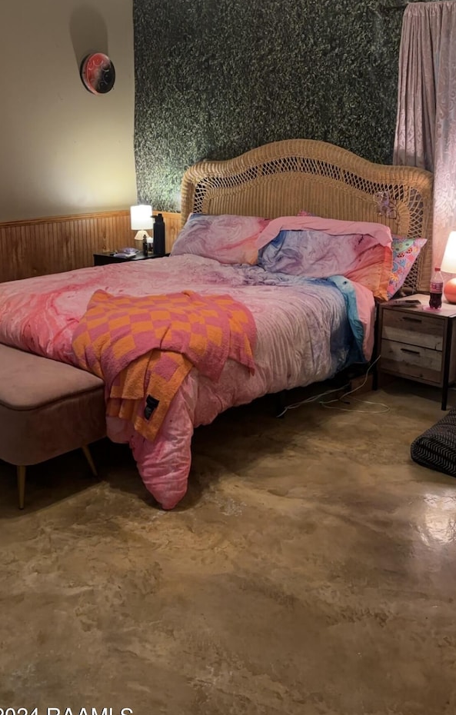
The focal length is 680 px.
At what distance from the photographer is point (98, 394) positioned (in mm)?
2782

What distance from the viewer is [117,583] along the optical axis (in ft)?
7.23

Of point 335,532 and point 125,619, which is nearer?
point 125,619

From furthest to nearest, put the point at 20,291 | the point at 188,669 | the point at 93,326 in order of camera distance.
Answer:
the point at 20,291 > the point at 93,326 > the point at 188,669

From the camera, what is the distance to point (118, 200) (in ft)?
18.4

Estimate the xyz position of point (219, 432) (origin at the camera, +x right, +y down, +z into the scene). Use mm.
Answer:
(-42, 373, 3394)

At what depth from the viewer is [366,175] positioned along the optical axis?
165 inches

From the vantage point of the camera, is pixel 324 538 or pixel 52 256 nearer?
pixel 324 538

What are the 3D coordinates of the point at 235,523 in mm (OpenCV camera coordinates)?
(29, 622, 2558)

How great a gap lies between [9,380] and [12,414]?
19cm

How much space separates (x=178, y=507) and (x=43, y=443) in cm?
58

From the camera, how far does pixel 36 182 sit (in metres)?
4.93

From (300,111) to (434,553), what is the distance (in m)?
3.16

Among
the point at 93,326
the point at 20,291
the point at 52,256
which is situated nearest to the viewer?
the point at 93,326

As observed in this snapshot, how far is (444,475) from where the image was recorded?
2.93 meters

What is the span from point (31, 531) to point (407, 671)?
1388mm

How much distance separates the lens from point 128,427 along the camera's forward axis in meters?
2.77

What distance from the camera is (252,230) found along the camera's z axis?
4.48m

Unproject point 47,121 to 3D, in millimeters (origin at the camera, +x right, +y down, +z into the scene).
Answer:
(-1295, -1688, 4901)

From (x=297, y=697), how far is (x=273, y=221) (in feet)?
10.3

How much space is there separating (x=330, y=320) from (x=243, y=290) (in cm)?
50

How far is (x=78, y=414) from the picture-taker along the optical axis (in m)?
2.72

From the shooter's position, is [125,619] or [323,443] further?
[323,443]
